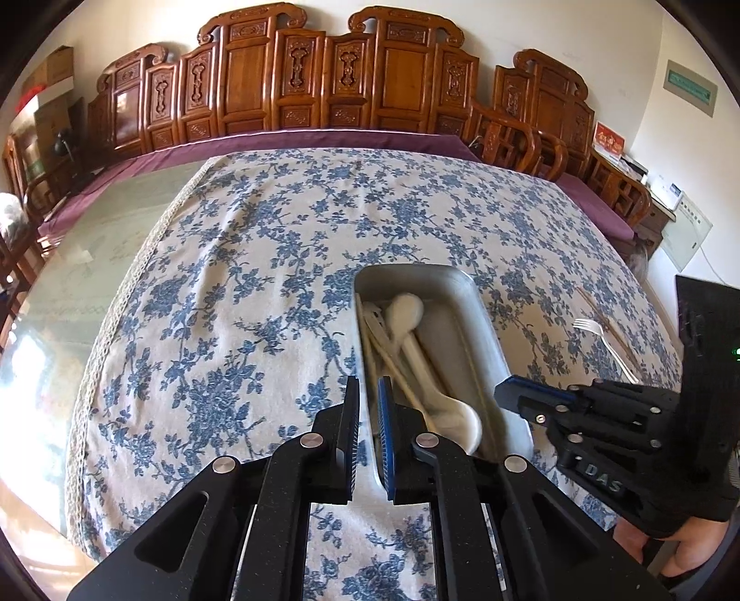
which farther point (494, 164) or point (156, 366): point (494, 164)
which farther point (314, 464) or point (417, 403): point (417, 403)
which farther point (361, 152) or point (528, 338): point (361, 152)
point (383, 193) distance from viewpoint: 465 mm
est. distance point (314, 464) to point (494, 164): 1163 mm
